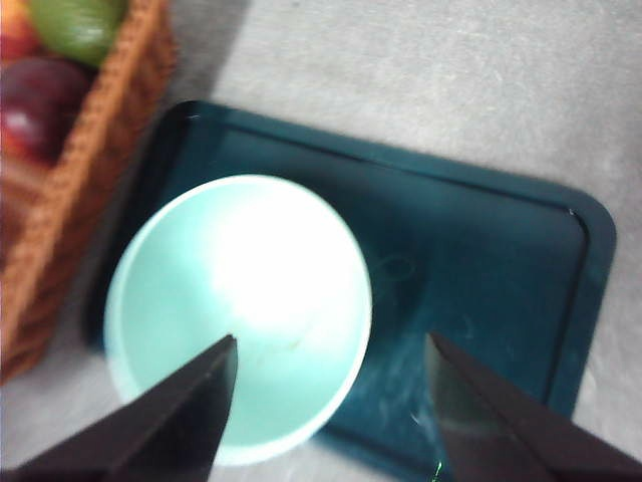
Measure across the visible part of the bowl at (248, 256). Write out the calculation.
Physical size ≈ 12.3 cm
Edge pixels: (134, 238), (349, 386)
Size in pixels = √((349 − 134)² + (386 − 238)²) = 261 px
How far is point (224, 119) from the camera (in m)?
0.280
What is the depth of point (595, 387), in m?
0.218
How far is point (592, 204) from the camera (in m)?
0.224
